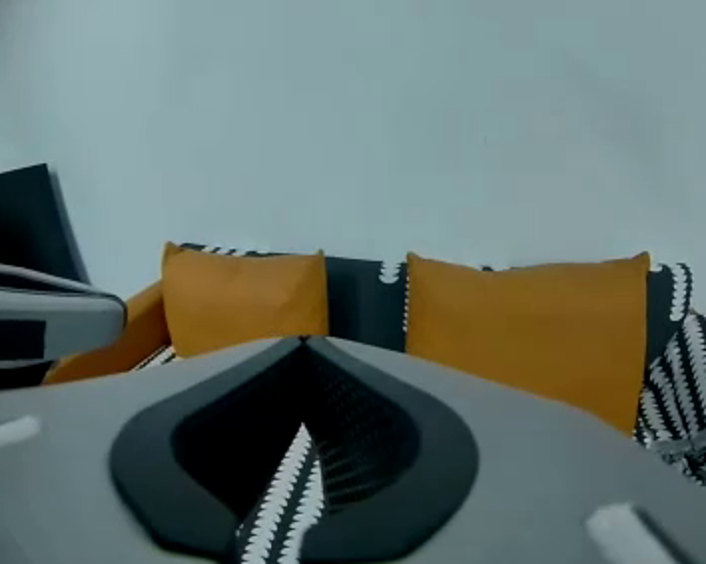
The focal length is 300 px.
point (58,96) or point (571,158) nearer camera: point (571,158)
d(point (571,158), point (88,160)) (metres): 1.592
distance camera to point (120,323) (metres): 0.156
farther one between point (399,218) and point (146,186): point (146,186)
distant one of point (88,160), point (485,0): point (88,160)
